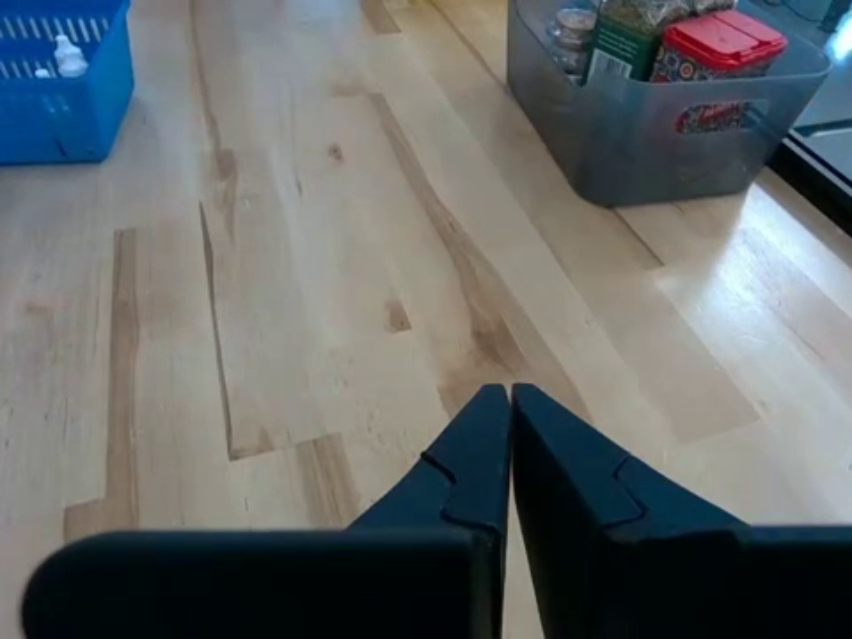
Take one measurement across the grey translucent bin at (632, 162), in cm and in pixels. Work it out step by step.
True size ≈ 18.2 cm
Opposite edges: (518, 102), (804, 105)
Size in pixels = √((804 - 518)² + (105 - 102)²) = 286 px
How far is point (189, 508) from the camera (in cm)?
21.1
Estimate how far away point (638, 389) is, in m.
0.261
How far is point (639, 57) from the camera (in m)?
0.340
